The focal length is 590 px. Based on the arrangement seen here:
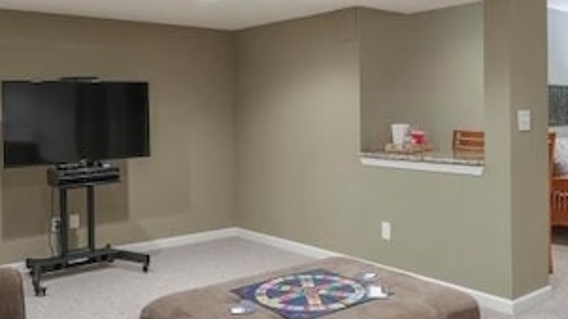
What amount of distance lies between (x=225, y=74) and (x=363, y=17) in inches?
74.9

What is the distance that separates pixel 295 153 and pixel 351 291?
291cm

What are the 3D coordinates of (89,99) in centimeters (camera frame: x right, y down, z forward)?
(-156, -51, 494)

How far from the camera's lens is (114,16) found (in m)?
5.27

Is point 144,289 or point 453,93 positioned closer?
point 144,289

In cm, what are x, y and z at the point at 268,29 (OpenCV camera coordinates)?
(-14, -128, 573)

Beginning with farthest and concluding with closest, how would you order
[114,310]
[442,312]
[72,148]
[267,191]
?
[267,191], [72,148], [114,310], [442,312]

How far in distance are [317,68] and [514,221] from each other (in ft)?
7.36

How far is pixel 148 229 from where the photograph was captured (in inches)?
228

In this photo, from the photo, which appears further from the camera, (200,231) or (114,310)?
(200,231)

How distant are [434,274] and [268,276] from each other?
173 centimetres

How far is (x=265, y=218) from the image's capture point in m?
5.99

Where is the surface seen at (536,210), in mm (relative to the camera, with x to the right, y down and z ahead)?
(1714, 342, 3900)

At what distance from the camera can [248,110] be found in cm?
611

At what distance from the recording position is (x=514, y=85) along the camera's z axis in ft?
11.9

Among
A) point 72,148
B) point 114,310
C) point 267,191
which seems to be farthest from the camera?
point 267,191

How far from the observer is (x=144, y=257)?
5116mm

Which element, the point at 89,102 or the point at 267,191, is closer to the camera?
the point at 89,102

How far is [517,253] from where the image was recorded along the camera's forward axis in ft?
12.4

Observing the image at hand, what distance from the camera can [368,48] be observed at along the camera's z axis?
4856mm

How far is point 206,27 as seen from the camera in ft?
19.5

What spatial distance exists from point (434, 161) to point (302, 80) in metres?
1.67

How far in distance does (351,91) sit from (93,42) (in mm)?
2368
